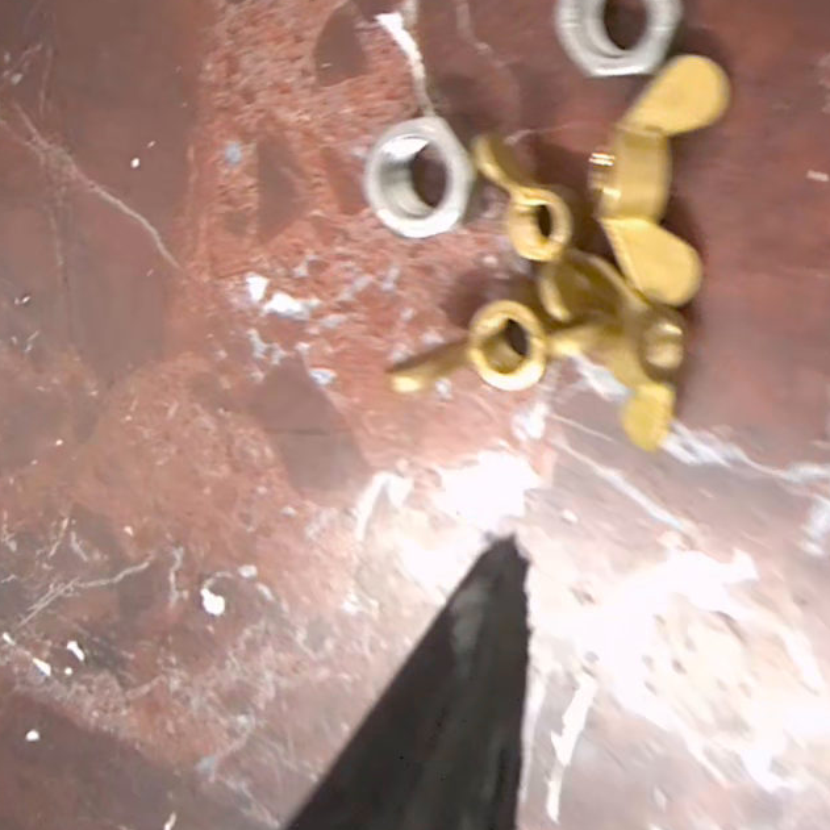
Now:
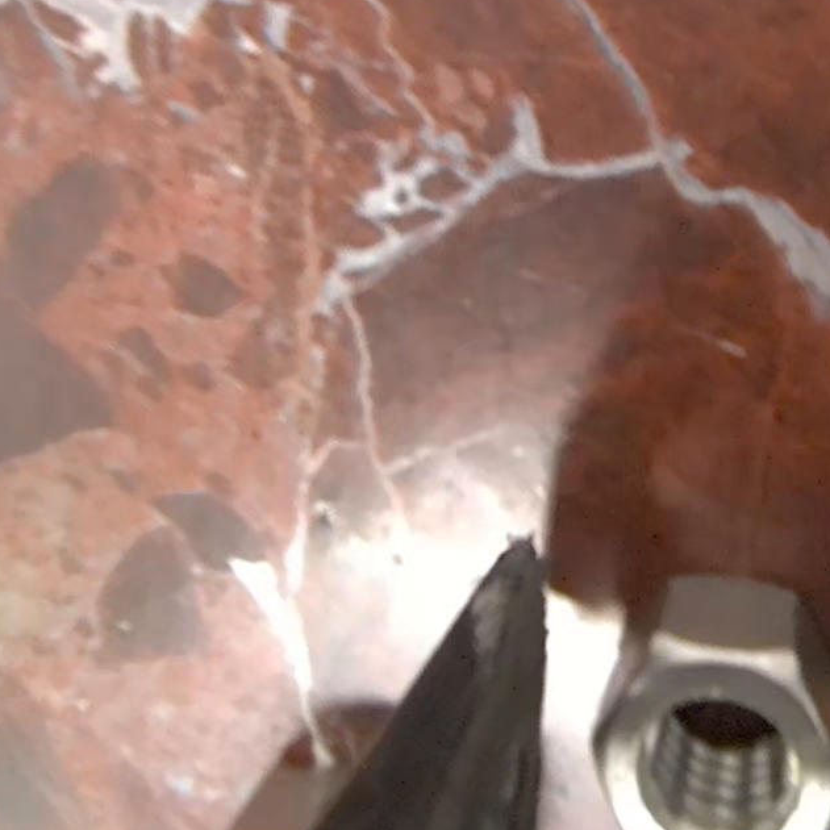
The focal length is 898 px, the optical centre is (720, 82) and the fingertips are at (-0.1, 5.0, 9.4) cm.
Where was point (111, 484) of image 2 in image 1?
out of view
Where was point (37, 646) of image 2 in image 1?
[281, 89]
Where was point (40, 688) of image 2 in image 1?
[283, 113]
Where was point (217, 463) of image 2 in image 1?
out of view
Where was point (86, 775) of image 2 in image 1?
[309, 159]
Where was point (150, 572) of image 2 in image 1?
[338, 32]
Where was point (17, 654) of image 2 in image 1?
[271, 96]
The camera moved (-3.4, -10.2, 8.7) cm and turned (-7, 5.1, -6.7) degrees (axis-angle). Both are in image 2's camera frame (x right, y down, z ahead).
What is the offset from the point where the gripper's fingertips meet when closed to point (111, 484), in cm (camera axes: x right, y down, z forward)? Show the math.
Match in image 1: out of view, so can't triangulate
Depth ≈ 10.7 cm
Right of the camera ≈ -7.3 cm
Down from the camera ≈ 4.5 cm
Offset = (right, down, depth) - fingertips = (-7.3, 4.5, 10.7) - (-0.1, 5.0, 9.4) = (-7.2, -0.5, 1.3) cm
Between the fingers? no
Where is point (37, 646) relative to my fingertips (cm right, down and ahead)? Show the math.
Match in image 1: (281, 89)
Lens distortion: small
Without the rotation = (281, 89) rotated by (7, -5.1, 6.7) degrees = (181, -83)
Disparity in y = -83 - 646 = -729 px
Pixels from centre = -83 - 82 = -165 px
Depth = (focal length × move down - pixels from centre × move ahead) / disparity = (898 × (-10.2) - (-165) × 8.7) / (-729) = (-9159.6 - (-1435.5)) / (-729) = -7724.1 / (-729) = 10.6 cm
Right of the camera ≈ -8.1 cm
Down from the camera ≈ 6.3 cm
Offset = (right, down, depth) - fingertips = (-8.1, 6.3, 10.6) - (-0.1, 5.0, 9.4) = (-8.0, 1.3, 1.2) cm
Between the fingers? no
